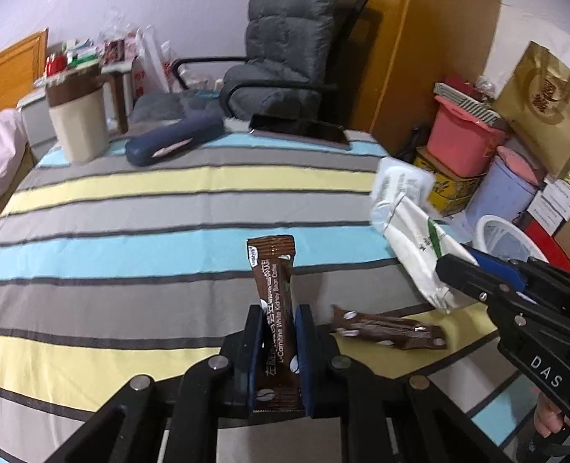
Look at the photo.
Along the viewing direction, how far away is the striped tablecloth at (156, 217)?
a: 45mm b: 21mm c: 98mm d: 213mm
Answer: d
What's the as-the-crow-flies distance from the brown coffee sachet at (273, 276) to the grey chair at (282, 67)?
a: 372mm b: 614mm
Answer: b
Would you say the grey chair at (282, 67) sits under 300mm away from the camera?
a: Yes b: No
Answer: b
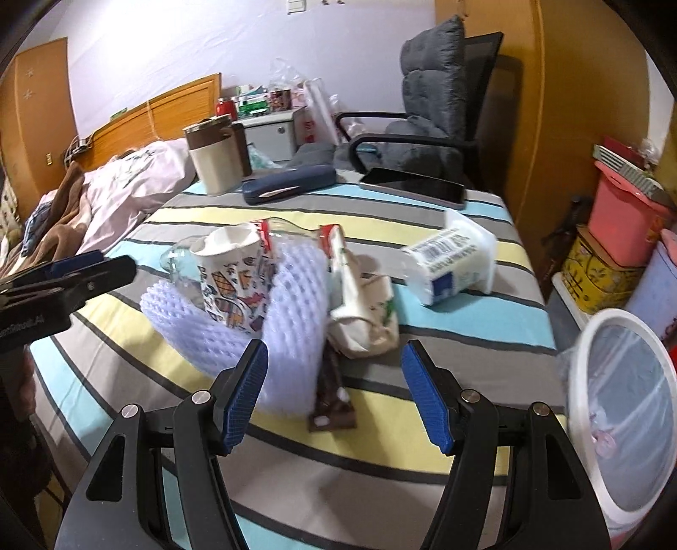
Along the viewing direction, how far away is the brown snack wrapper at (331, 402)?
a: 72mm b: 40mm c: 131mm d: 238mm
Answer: c
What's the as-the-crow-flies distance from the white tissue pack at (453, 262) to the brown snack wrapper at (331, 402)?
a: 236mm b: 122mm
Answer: b
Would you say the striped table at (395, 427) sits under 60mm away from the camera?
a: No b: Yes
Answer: a
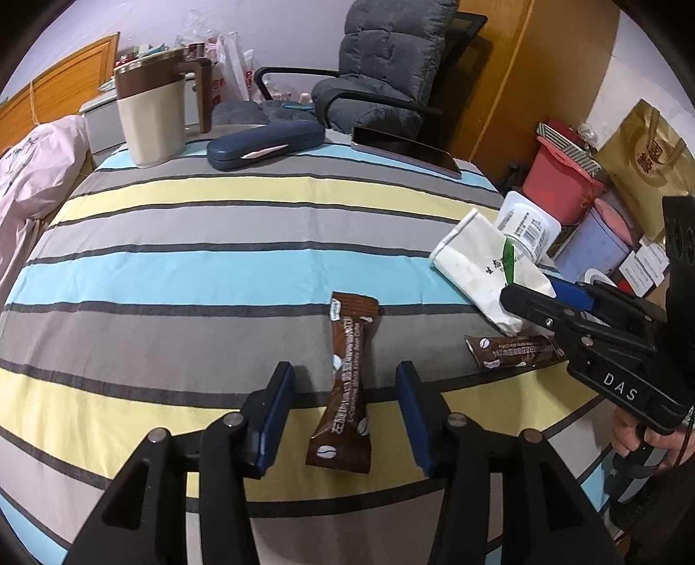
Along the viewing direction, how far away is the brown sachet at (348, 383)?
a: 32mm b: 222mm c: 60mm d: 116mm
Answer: d
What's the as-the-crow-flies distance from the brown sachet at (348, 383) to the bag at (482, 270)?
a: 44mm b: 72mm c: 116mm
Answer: c
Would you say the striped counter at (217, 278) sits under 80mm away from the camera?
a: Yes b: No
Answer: b
